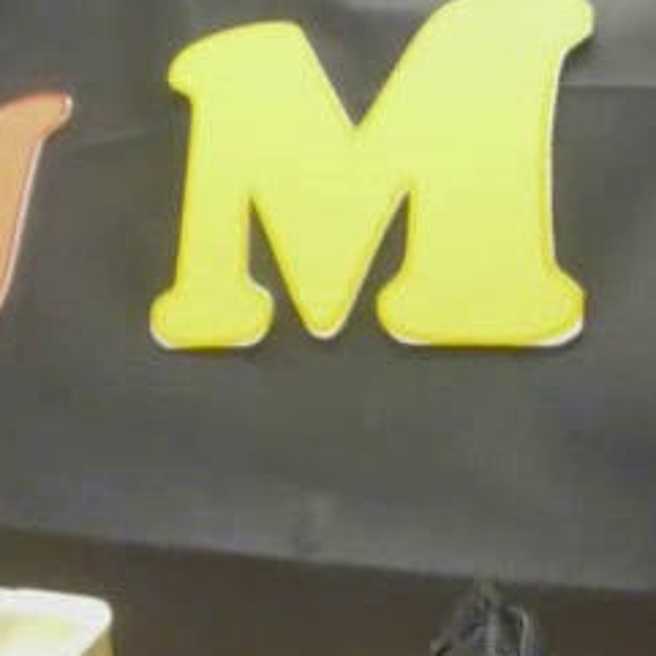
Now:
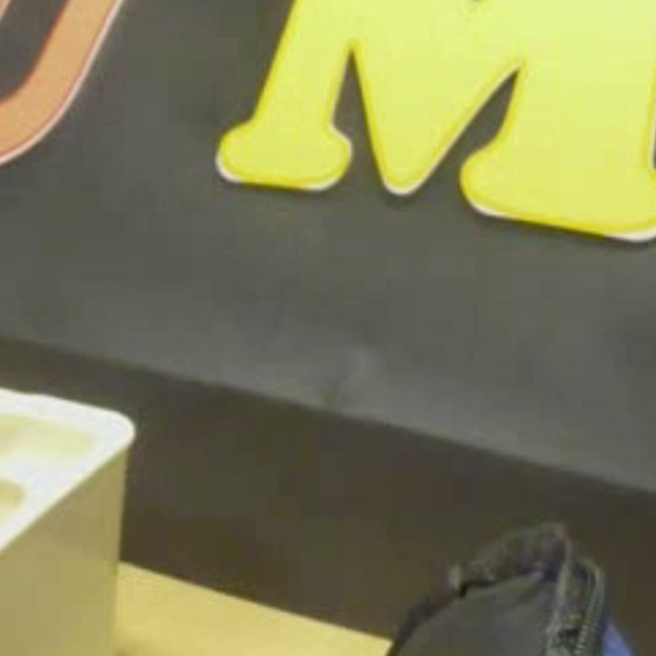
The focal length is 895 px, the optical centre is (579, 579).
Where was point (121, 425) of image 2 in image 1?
[100, 610]
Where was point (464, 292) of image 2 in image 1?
[404, 423]
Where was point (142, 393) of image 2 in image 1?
[127, 567]
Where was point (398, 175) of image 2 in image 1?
[320, 319]
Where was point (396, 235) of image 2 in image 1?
[329, 377]
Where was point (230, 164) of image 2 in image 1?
[163, 331]
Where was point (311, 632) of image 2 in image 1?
out of view
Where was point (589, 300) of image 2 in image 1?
[523, 411]
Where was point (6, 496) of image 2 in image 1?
out of view
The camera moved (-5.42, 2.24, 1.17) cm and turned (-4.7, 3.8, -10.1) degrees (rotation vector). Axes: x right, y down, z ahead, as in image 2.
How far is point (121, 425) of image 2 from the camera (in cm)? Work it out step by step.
In image 1: (100, 610)
Lens distortion: too large to triangulate
Depth by eye ≈ 44.1 cm
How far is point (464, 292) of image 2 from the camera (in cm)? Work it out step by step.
In image 1: (404, 423)
Lens distortion: too large to triangulate
Depth by eye ≈ 56.7 cm
